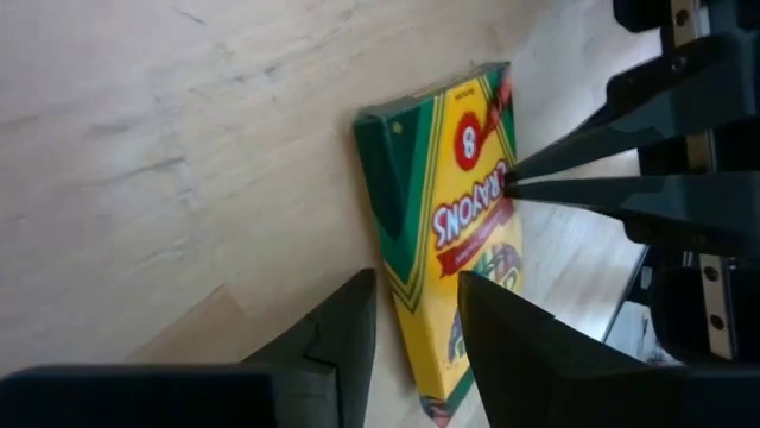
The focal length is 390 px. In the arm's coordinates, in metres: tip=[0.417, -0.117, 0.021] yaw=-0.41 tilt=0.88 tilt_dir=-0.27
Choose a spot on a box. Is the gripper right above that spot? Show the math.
Box: pixel (436, 136)
Where the gripper would land: (410, 282)
Offset right in the picture ≈ 0.013 m
Offset up in the picture ≈ 0.041 m
Picture right, in the arm's axes = (cos(yaw), sin(yaw)) = (cos(-0.41), sin(-0.41)) = (0.917, -0.399)
Picture up, in the arm's axes = (-sin(yaw), cos(yaw)) = (0.399, 0.917)
Move = offset right × picture right + offset up × picture up = 0.013 × (0.917, -0.399) + 0.041 × (0.399, 0.917) = (0.028, 0.032) m
Goal = tip + move = (0.417, -0.117) + (0.028, 0.032) = (0.445, -0.085) m
Length of the move = √(0.028² + 0.032²) = 0.043 m
Lined up (within 0.02 m)? 0.043 ≥ 0.02, so no
